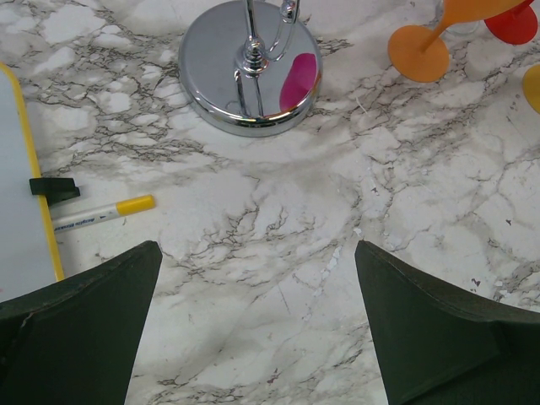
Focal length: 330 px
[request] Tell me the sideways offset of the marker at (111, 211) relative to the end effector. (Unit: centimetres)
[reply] 13.4 centimetres left.
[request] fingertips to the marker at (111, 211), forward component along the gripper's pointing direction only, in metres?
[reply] 0.100 metres.
